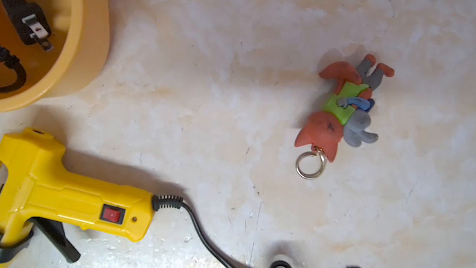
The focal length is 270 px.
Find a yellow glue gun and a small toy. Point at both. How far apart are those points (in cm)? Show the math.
Yellow glue gun: at (46, 197), depth ≈ 18.3 cm
Small toy: at (343, 121), depth ≈ 18.9 cm
Gap across the image ≈ 21.2 cm
Depth gap = 18.9 − 18.3 = 0.6 cm
Total distance = √(gap across the image² + depth gap²) = √(21.2² + 0.6²) = 21.2 cm
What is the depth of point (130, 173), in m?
0.21
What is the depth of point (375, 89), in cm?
20.9
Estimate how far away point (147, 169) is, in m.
0.21
